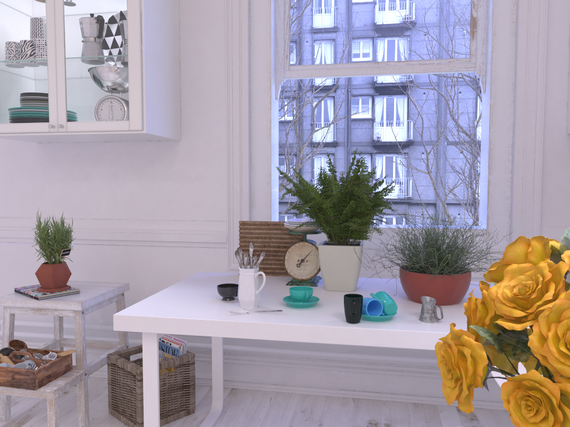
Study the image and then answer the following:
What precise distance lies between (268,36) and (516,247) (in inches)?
84.7

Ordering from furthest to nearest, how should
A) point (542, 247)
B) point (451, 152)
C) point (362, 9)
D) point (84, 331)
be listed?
point (451, 152) > point (362, 9) > point (84, 331) > point (542, 247)

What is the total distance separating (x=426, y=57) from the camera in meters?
2.40

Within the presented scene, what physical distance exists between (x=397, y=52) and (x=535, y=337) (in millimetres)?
2228

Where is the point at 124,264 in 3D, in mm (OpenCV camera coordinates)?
(-847, 269, 2603)

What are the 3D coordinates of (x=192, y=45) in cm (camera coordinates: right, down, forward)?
(-46, -84, 246)

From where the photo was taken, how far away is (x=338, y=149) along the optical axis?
5.67 m

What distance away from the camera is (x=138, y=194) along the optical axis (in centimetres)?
256

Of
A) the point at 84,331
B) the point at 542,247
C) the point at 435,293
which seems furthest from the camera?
the point at 84,331

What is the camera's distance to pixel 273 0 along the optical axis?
2461mm

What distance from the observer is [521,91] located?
2191 mm

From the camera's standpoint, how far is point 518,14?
218 cm

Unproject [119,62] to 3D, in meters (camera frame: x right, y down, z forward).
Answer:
(-0.71, -0.65, 2.11)

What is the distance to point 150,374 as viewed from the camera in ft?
5.06

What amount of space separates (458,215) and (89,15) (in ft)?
14.5

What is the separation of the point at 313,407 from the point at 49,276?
4.25 ft

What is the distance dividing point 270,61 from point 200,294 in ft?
4.10

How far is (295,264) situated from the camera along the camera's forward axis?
6.42 feet

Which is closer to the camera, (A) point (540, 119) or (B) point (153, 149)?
(A) point (540, 119)

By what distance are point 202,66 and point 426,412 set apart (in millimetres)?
1940

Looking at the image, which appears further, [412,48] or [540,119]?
[412,48]

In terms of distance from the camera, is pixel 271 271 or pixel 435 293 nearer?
pixel 435 293

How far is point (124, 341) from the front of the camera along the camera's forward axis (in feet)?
7.81
